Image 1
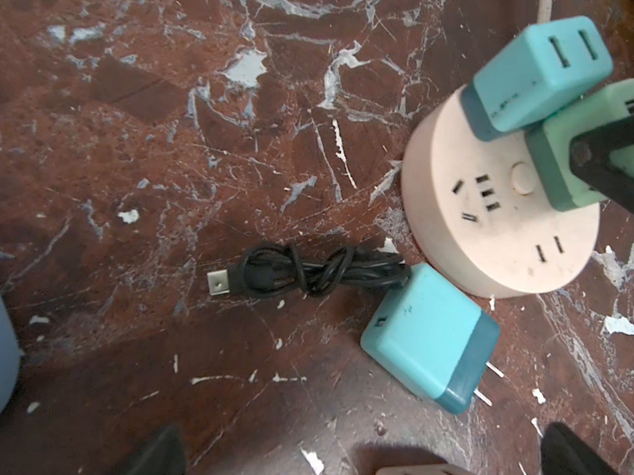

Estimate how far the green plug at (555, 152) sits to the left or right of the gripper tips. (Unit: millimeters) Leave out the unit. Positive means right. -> 87
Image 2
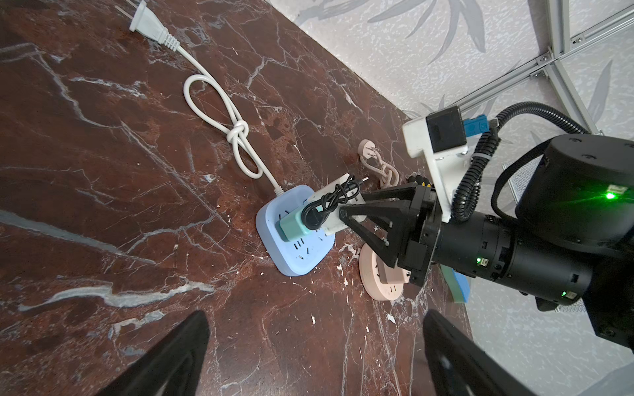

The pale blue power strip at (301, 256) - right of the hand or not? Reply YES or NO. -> NO
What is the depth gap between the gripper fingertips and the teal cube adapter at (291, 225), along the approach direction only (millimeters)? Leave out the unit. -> 141
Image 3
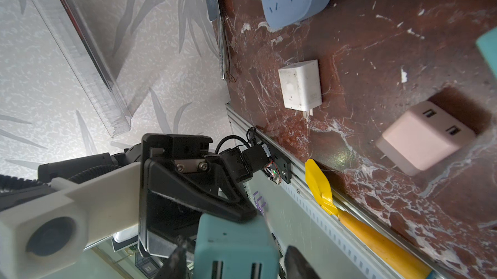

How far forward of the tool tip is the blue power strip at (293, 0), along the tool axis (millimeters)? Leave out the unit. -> 188
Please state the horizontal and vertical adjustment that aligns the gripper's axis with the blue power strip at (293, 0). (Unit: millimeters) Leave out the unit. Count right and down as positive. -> (63, -131)
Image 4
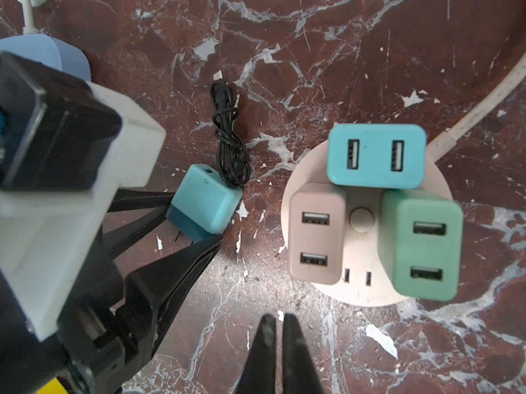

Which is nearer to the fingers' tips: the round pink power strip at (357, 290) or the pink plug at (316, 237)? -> pink plug
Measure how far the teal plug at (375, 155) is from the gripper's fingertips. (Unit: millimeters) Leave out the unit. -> 75
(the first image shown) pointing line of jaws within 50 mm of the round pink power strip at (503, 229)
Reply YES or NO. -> NO
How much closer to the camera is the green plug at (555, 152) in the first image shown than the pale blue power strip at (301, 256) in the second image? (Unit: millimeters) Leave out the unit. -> 100
